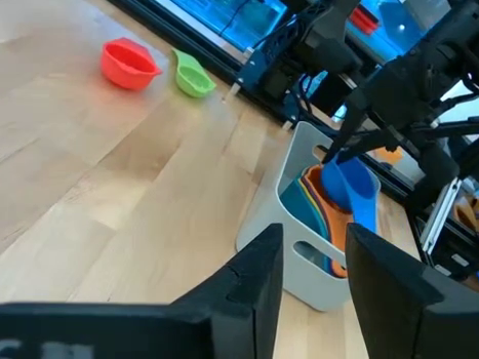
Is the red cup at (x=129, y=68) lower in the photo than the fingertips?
No.
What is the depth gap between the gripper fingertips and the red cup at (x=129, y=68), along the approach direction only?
0.284 meters.
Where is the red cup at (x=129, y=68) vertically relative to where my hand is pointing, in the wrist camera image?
Up 0.045 meters.
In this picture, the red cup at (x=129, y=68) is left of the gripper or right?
Left.
